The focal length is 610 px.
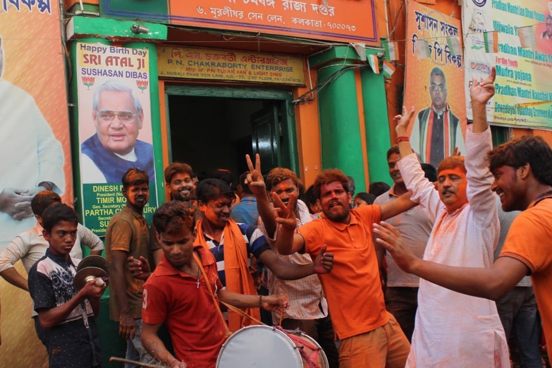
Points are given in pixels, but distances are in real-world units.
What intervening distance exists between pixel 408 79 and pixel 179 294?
6.66 meters

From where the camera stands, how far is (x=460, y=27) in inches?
404

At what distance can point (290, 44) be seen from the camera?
7.92m

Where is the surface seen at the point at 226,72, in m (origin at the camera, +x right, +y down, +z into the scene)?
(-0.63, -1.41, 7.70)

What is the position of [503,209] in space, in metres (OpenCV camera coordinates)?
(1.06, 0.12, 2.90)

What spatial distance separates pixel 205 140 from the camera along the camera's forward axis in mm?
12156

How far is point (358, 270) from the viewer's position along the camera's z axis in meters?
3.92

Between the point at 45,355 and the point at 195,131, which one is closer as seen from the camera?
the point at 45,355

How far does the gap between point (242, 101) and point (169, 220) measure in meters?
8.11

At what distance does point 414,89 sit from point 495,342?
618 centimetres

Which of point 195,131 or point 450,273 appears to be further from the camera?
point 195,131

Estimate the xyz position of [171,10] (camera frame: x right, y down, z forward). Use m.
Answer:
(-1.17, -1.94, 6.78)

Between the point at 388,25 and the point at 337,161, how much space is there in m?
2.30

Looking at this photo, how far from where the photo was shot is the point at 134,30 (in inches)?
253

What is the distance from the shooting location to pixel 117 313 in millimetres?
5119

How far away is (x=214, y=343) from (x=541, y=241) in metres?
1.79

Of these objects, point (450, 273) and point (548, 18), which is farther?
point (548, 18)

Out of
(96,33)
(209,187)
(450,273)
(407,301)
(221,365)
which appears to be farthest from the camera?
(96,33)

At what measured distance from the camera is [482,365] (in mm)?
3416

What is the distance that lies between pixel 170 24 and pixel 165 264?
4130mm

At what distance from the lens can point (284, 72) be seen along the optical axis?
8284 mm

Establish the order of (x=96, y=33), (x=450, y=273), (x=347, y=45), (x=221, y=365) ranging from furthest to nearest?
(x=347, y=45) > (x=96, y=33) > (x=221, y=365) > (x=450, y=273)

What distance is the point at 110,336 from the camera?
5840mm
